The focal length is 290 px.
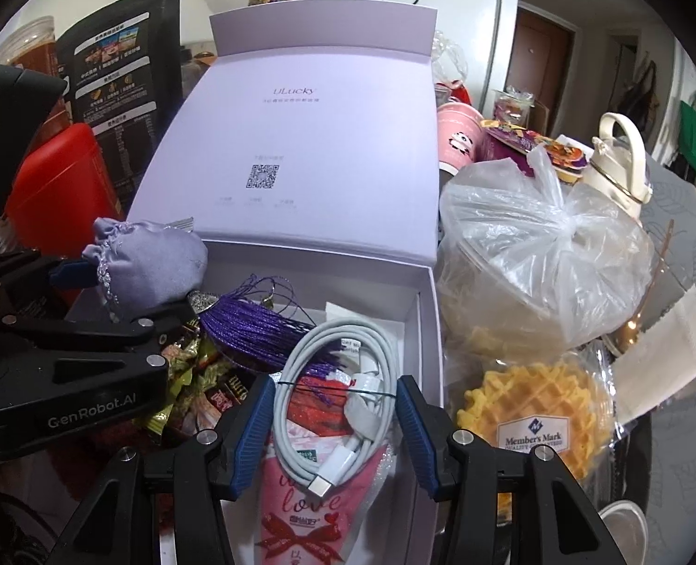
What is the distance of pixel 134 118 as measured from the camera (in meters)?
0.175

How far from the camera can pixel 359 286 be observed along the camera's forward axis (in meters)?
0.173

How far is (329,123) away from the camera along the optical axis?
17.9 cm

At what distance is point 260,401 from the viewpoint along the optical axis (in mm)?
92

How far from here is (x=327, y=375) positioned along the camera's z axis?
120mm

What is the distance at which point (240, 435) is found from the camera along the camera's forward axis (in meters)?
0.072

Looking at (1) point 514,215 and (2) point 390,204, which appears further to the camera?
(2) point 390,204

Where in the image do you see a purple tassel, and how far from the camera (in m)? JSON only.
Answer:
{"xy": [248, 332], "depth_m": 0.124}

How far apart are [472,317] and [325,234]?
0.092 m

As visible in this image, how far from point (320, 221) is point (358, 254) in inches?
1.13

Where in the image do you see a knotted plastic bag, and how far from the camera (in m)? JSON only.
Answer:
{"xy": [528, 257], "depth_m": 0.118}

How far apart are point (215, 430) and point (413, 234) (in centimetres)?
13.7

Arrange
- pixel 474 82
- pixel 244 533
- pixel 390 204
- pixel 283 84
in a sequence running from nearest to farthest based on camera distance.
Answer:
pixel 244 533, pixel 390 204, pixel 283 84, pixel 474 82

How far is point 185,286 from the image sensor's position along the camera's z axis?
124 millimetres

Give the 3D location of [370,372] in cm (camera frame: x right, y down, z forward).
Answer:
(1.0, 3.8, 11.7)

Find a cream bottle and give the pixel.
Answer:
(621, 159)

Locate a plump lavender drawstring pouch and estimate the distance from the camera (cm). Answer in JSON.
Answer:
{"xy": [155, 262], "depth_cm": 11.5}

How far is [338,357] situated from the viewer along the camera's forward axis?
126 millimetres

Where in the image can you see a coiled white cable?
(341, 406)

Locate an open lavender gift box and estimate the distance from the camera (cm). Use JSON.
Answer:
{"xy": [428, 323], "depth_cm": 14.3}

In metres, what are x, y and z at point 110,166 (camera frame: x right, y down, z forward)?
(-0.223, -0.117, 0.188)

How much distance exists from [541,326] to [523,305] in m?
0.015

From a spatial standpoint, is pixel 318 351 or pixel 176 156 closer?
pixel 318 351
